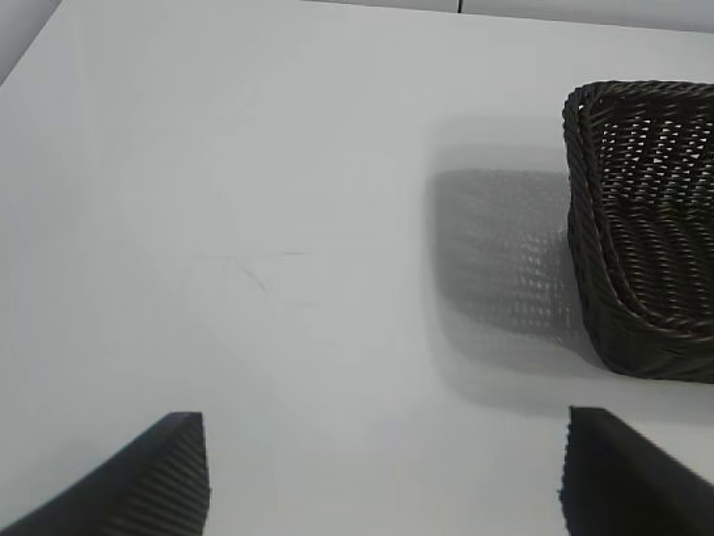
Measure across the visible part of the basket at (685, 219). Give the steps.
Real size ~ 18.8 cm
Opposite edges: (683, 83), (683, 379)
Apparent size = 379 - 83 = 296 px
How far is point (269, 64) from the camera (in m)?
0.596
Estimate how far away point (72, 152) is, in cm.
50.9
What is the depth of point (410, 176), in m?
0.519
